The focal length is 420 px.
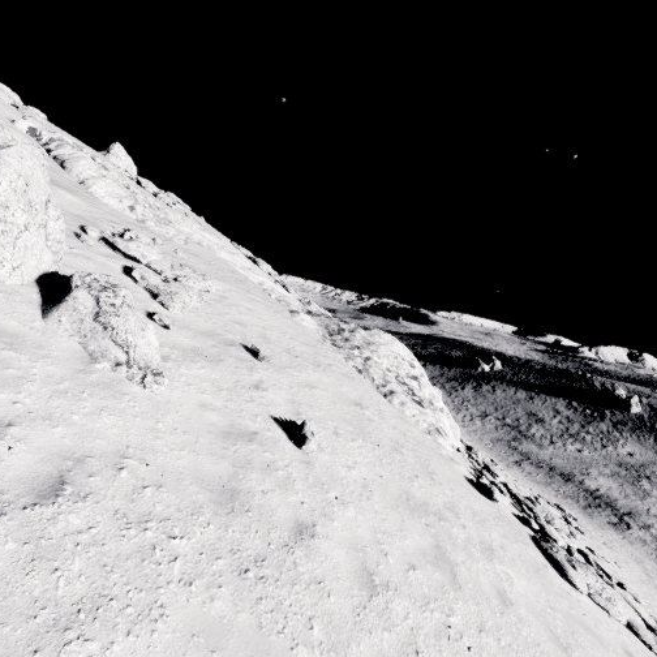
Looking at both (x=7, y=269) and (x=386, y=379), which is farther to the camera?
(x=386, y=379)

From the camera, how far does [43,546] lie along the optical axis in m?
3.56

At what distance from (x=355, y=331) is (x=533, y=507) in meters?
10.4

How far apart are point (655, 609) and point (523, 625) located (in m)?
17.1

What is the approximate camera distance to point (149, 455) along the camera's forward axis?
5433mm

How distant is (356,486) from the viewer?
319 inches

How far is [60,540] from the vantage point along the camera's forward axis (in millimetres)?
3707

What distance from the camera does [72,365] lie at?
6156mm

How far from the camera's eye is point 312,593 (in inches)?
195

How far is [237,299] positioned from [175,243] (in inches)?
190

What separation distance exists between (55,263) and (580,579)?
14951 millimetres

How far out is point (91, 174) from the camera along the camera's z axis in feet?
58.7

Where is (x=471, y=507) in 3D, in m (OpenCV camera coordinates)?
(3.70, 4.74, 11.24)

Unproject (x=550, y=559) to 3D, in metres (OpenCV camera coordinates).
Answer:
(5.95, 6.28, 11.71)

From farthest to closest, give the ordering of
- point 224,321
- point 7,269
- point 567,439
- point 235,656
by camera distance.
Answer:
point 567,439 → point 224,321 → point 7,269 → point 235,656

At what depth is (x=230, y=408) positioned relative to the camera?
791 centimetres

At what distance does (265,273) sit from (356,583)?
22.7 meters

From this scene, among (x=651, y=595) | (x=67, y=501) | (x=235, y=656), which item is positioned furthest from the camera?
(x=651, y=595)

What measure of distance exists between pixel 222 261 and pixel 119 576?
18.7 m

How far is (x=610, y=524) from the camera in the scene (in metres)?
35.8

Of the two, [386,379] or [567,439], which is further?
[567,439]

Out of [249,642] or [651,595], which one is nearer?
[249,642]

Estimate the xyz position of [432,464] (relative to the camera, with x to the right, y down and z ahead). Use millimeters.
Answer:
(2977, 4017, 12455)
